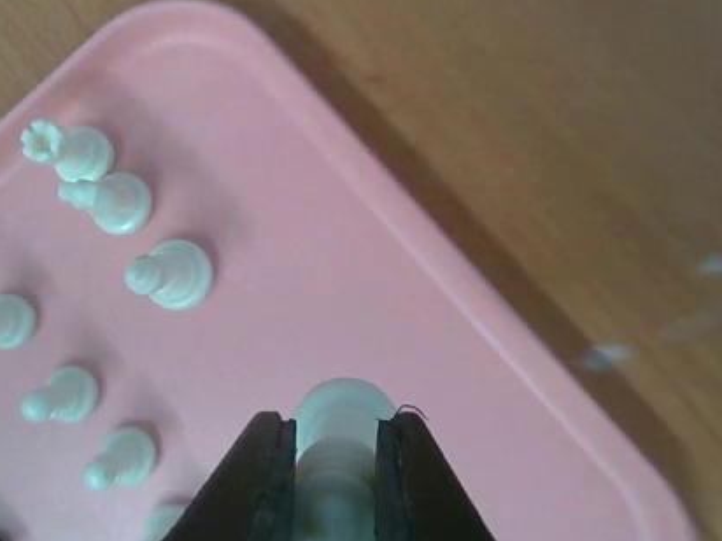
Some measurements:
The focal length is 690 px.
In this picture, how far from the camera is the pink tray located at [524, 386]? 18.7 centimetres
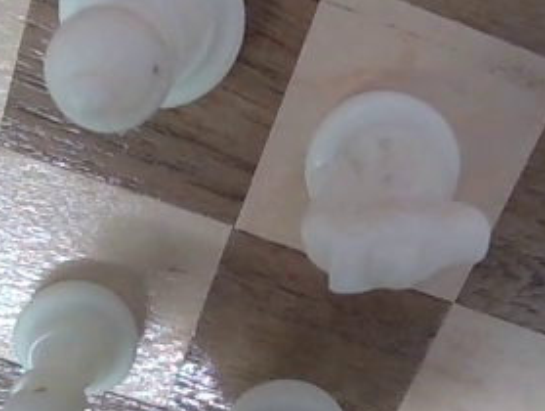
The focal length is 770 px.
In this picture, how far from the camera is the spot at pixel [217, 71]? 8.4 centimetres
